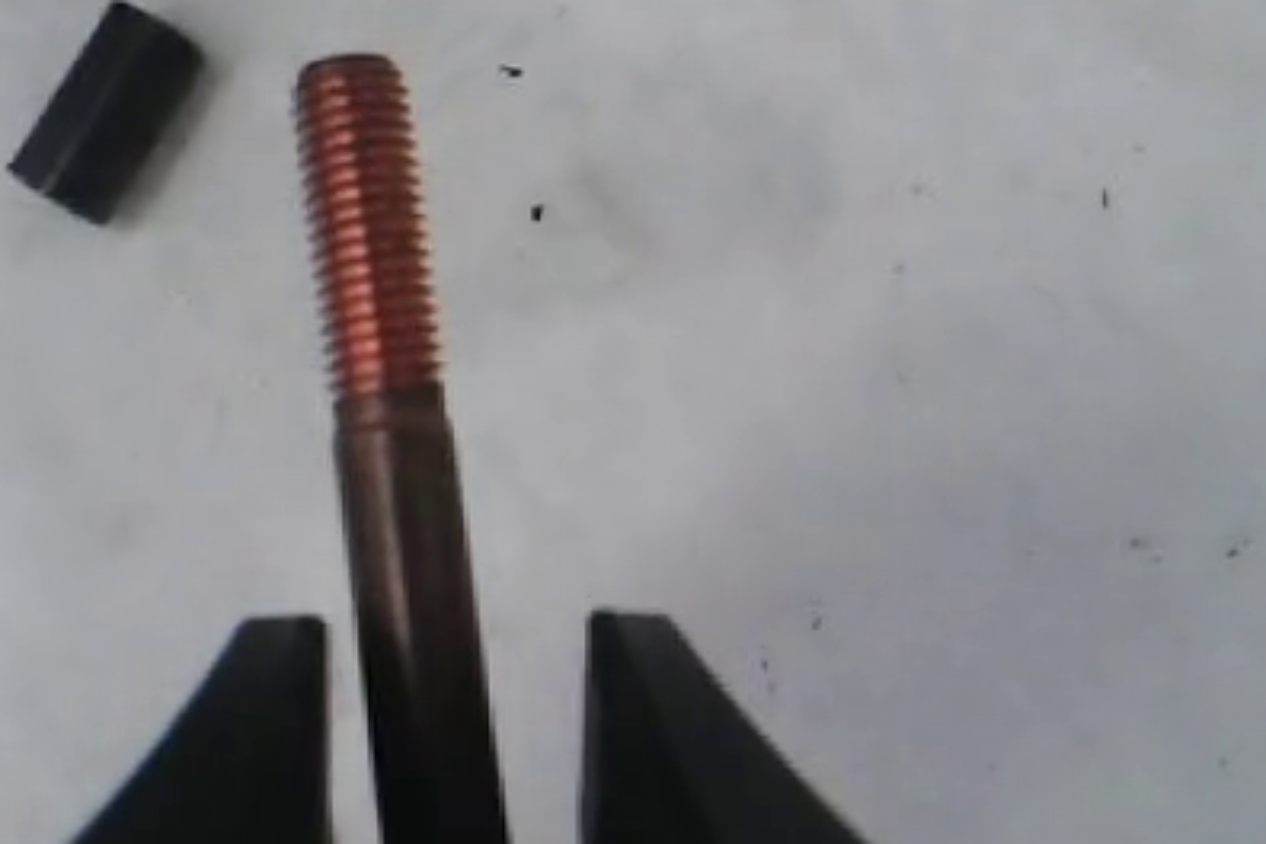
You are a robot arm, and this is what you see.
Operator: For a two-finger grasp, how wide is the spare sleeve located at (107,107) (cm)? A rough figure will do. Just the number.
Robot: 2
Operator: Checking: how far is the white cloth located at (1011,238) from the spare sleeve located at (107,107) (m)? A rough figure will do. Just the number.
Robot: 0.15
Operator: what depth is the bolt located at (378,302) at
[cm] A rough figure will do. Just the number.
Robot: 12
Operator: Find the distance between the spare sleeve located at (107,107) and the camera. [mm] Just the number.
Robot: 243
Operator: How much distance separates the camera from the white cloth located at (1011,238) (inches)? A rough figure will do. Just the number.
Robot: 10
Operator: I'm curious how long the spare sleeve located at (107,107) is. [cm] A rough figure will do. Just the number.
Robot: 3
